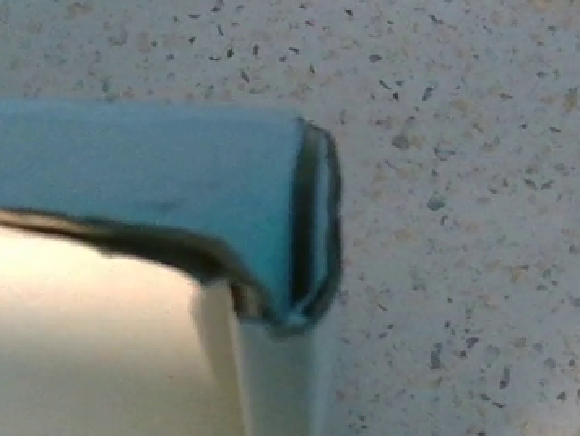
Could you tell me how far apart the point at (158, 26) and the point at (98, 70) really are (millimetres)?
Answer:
roughly 19 mm
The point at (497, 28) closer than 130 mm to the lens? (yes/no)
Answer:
no
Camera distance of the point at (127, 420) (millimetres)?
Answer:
roughly 123 mm
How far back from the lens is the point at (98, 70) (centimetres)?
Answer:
roughly 16.3 cm
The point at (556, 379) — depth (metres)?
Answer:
roughly 0.143 m
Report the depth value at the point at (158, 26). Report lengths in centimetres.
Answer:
roughly 16.5 cm
